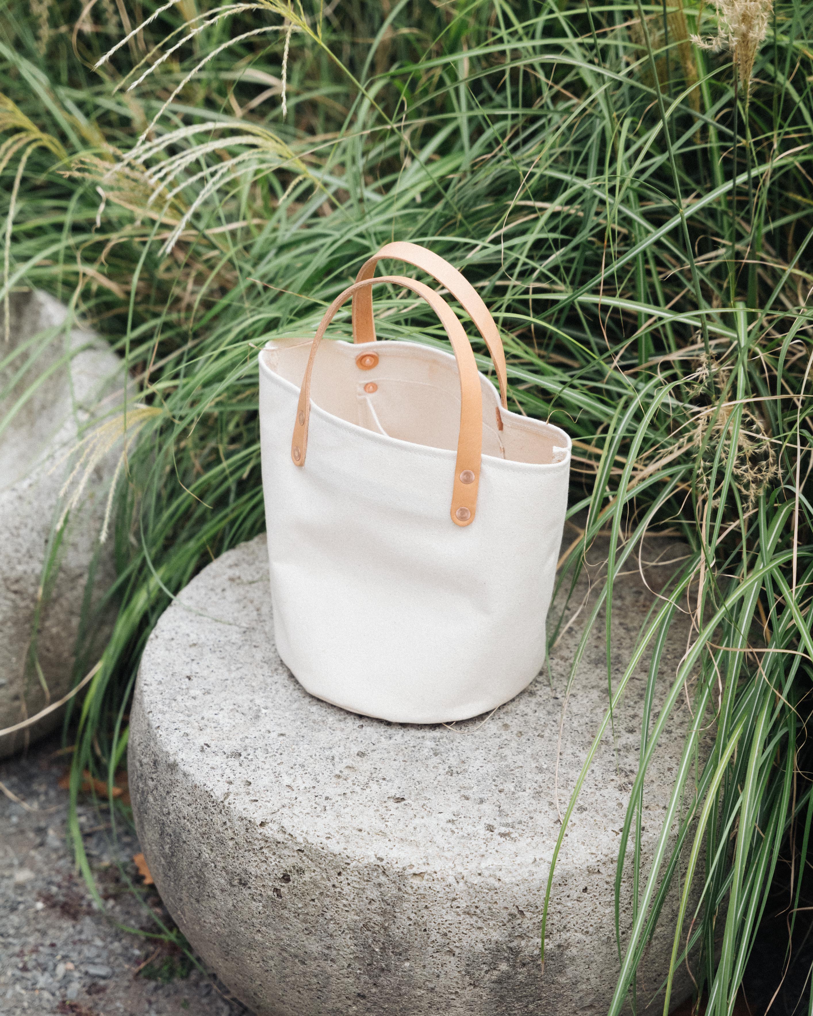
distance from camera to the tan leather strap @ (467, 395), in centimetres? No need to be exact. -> 93 centimetres.
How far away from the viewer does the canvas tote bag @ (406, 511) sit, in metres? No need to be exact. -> 0.95 metres.
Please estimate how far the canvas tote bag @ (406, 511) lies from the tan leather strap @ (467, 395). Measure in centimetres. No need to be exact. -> 10 centimetres.
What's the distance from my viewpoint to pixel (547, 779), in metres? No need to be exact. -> 0.97 metres.
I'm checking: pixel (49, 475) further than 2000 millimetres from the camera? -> No.
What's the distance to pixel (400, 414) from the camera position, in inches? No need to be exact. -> 44 inches.
